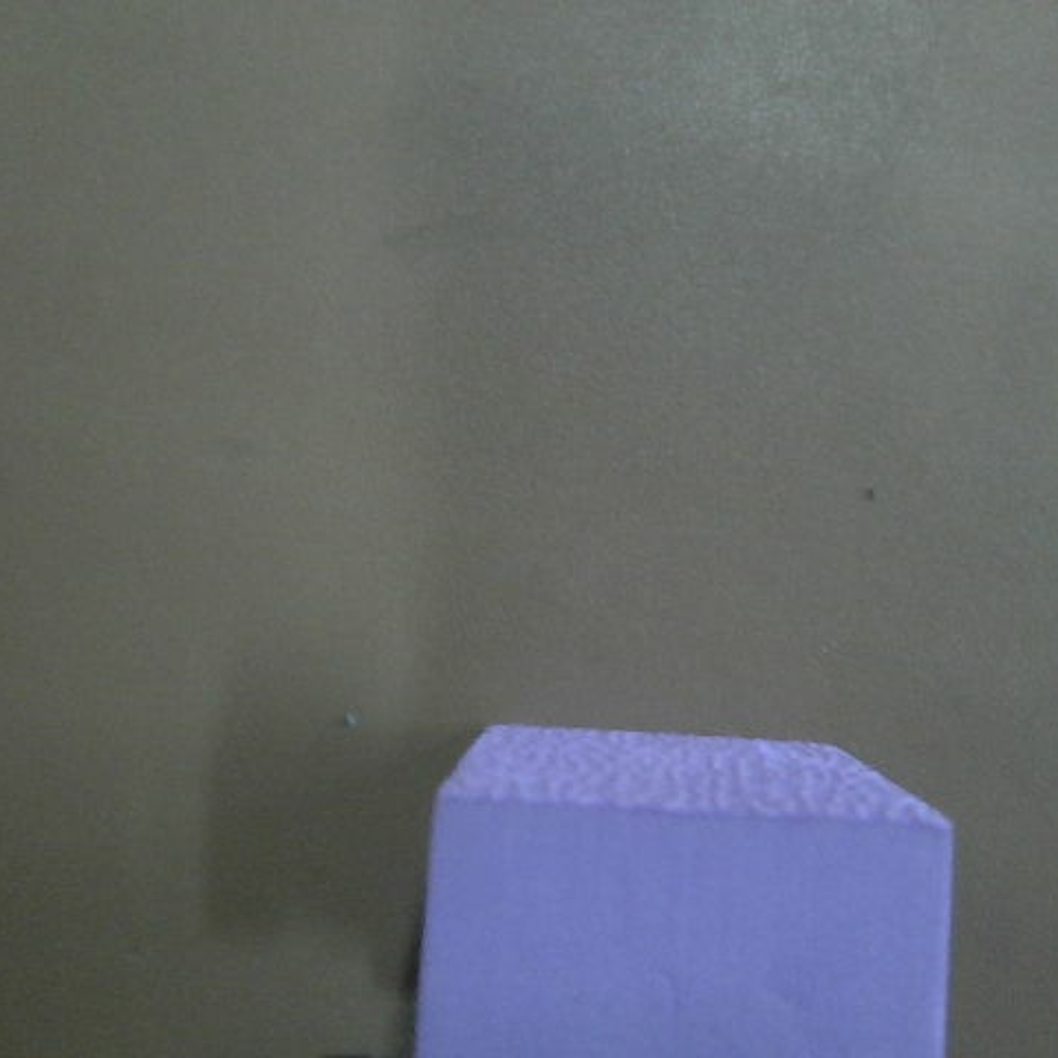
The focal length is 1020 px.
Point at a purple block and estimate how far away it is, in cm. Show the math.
Position in the image: (646, 893)
Edges: (430, 892), (948, 892)
Size in the image = 948 - 430 = 518 px
Physical size ~ 6.1 cm
Distance = focal length * physical size / size in the image = 1020 * 6.1 / 518 = 12.0 cm
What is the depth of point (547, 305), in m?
0.186
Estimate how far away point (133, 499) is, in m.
0.184
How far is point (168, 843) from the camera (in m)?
0.180
